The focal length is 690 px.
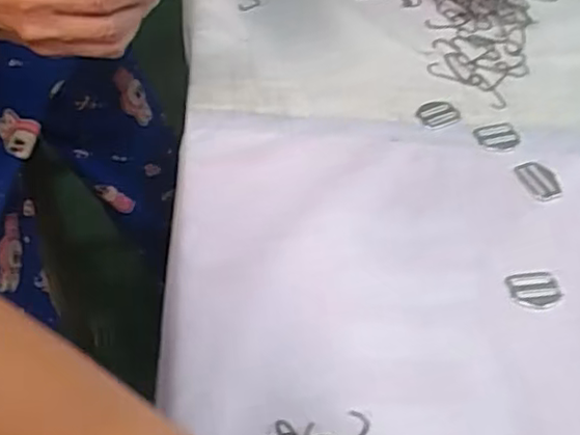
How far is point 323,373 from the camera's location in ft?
1.298

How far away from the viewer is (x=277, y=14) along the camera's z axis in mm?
585

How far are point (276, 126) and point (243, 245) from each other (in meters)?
0.114

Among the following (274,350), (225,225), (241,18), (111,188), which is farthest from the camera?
(111,188)

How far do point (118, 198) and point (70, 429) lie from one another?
55.1 cm

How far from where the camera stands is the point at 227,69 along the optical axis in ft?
1.769

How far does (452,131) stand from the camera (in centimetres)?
52.4

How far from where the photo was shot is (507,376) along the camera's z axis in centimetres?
41.2

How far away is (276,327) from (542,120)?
10.62 inches

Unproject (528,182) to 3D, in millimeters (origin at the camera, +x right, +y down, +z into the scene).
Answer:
(166, -25, 506)

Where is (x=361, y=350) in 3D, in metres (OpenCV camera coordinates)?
(0.041, 0.077, 0.407)

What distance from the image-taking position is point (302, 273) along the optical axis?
1.412ft

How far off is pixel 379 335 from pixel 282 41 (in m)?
0.267

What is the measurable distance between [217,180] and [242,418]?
0.166 m

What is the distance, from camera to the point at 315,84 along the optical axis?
536 millimetres

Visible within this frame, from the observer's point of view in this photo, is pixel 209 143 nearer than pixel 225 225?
No

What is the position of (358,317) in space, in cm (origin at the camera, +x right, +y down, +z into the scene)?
(4.0, 5.9, 41.9)

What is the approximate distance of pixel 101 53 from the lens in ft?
1.437

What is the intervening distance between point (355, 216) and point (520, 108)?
0.582 ft

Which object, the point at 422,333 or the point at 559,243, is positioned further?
the point at 559,243

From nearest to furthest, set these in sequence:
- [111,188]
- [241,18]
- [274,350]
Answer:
[274,350]
[241,18]
[111,188]

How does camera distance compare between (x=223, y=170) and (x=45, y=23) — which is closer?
(x=45, y=23)

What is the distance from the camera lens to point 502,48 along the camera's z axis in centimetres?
59.0
